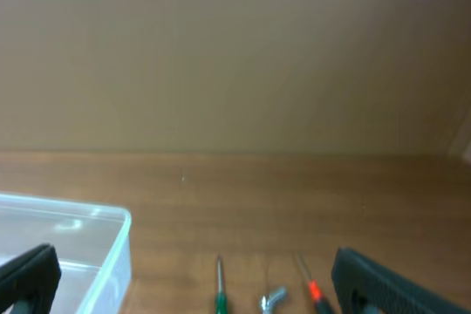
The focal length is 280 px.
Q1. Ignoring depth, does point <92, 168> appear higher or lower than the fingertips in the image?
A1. higher

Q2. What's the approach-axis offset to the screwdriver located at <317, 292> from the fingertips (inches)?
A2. roughly 6.1 inches

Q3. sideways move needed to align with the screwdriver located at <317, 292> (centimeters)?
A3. right 13.5 centimeters

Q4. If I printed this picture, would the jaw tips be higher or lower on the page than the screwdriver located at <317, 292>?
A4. higher

